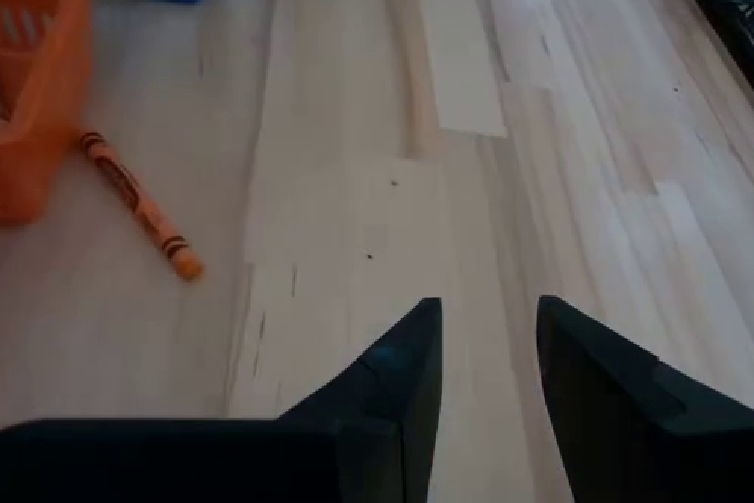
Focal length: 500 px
If the gripper were to line up with the orange tray at pixel (x=5, y=94), would it shift left or right?
Left.
Is the orange crayon at pixel (x=137, y=203) left or right of the robot hand?
Left.
Up or down, going by the wrist camera, to point the end effector at the orange tray at pixel (x=5, y=94)?
Up.
